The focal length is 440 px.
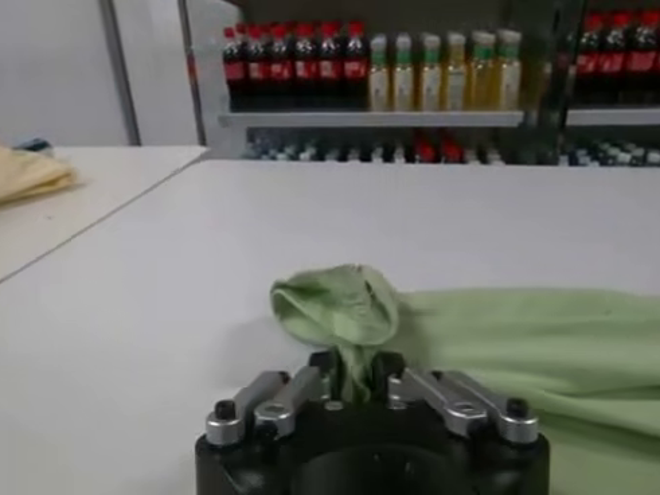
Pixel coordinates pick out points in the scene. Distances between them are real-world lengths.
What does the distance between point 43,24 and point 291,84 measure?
1.32 meters

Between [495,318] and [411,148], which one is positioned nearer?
[495,318]

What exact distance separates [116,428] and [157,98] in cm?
208.6

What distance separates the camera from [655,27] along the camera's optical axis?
112.1 cm

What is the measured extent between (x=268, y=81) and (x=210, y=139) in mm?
239

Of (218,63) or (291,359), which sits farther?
(218,63)

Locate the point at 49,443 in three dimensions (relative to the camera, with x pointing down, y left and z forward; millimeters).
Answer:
(82, 119, 185)

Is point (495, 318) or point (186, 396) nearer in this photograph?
point (186, 396)

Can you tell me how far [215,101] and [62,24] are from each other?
1.07m

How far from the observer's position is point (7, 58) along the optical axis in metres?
1.92

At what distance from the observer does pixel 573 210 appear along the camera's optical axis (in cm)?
39.8

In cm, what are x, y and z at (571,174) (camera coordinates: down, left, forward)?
(-8.1, -26.6, 48.2)

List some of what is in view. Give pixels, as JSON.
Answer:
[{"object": "cloth", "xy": [339, 314]}]

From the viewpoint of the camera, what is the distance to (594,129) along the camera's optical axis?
1.41 m

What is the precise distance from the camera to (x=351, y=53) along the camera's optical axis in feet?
4.03

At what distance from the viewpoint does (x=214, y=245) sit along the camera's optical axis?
35.5cm

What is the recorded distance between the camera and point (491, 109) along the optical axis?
1.24 m

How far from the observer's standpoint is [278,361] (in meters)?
0.24
